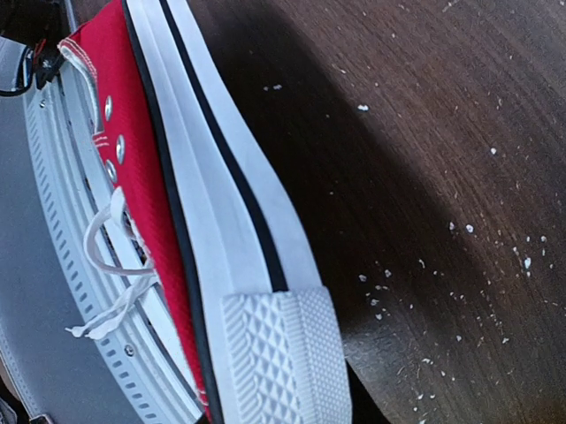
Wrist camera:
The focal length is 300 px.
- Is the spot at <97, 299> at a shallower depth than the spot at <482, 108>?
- no
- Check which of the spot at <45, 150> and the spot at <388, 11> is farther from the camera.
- the spot at <45, 150>
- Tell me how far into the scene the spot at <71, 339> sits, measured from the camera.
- roughly 23.4 centimeters
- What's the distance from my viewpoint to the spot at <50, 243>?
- roughly 23.8 centimeters
